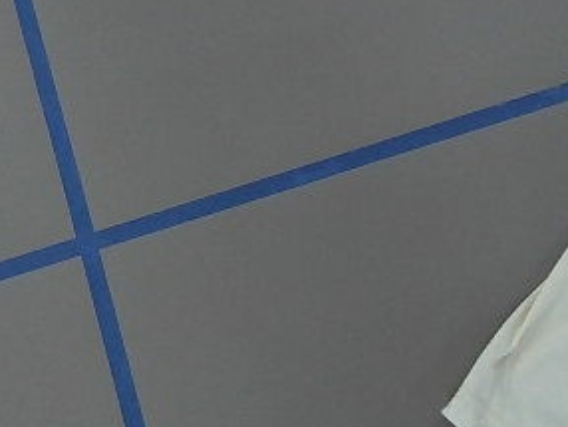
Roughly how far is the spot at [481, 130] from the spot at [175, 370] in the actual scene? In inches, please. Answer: Estimated: 8.1 inches.
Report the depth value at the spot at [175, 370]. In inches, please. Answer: Estimated at 19.1 inches.
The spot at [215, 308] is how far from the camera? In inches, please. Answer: The depth is 19.2 inches.
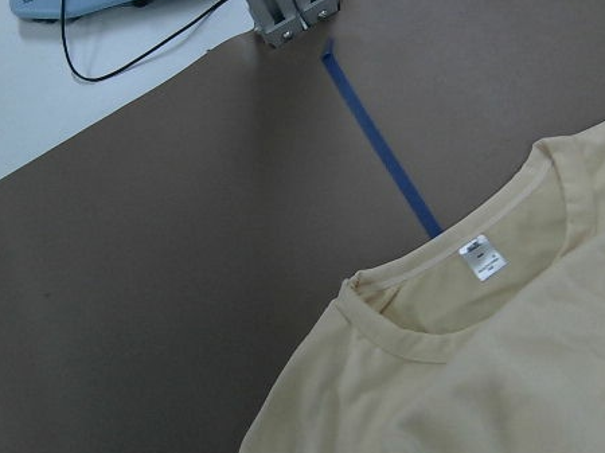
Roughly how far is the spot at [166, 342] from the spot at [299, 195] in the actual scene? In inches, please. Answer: Estimated: 5.6 inches.
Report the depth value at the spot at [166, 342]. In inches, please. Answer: Estimated at 18.0 inches.
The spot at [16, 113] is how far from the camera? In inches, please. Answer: The depth is 26.8 inches.
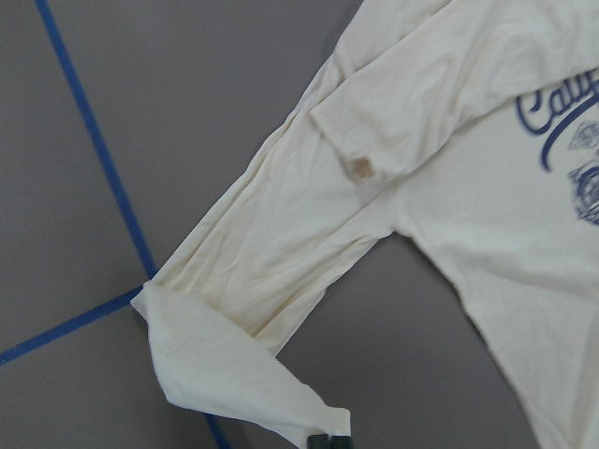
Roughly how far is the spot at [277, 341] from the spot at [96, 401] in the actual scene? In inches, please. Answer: Estimated: 6.2 inches.
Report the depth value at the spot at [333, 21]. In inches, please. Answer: Estimated at 15.2 inches.
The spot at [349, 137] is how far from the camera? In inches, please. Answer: The depth is 14.7 inches.
